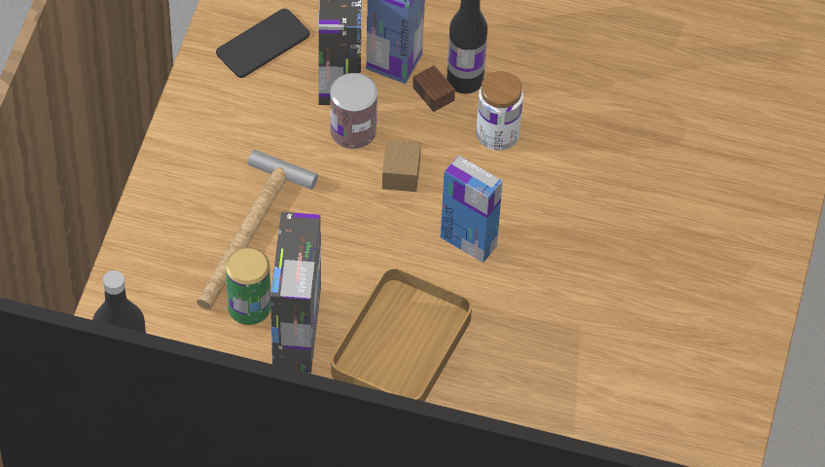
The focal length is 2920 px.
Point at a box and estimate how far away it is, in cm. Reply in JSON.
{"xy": [338, 42], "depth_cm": 455.2}
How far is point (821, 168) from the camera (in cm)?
464.4
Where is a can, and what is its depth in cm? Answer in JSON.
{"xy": [353, 110], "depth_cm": 455.3}
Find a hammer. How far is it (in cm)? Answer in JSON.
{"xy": [256, 214], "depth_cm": 453.8}
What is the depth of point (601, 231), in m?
4.567
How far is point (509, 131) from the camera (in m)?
4.606
